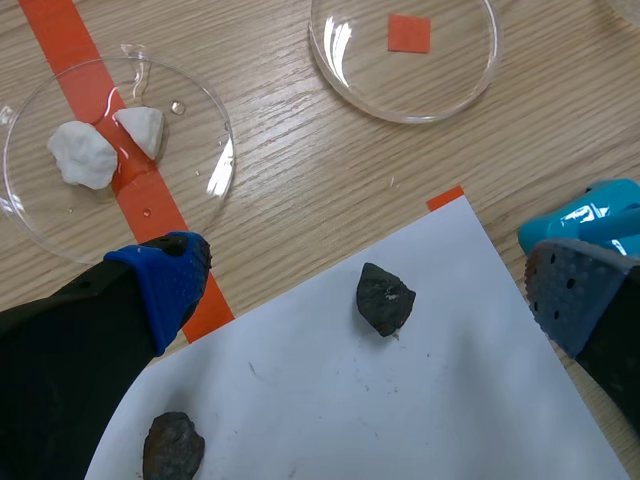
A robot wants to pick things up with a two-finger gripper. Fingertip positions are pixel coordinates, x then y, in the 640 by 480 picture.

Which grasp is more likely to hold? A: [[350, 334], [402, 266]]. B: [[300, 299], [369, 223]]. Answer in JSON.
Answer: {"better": "A", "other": "misses"}

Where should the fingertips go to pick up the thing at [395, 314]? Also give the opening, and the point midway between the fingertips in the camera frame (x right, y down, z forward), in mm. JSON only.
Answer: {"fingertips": [[343, 339], [410, 261]], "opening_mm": 44, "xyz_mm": [22, 22, 164]}

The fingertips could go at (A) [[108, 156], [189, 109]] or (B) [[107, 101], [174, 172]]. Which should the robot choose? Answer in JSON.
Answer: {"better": "B", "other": "blocked"}

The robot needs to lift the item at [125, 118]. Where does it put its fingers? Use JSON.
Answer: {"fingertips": [[111, 82], [184, 186]]}

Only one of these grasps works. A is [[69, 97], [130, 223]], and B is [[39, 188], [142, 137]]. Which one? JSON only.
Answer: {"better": "A", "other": "blocked"}

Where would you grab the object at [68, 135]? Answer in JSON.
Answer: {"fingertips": [[65, 112], [116, 214]]}

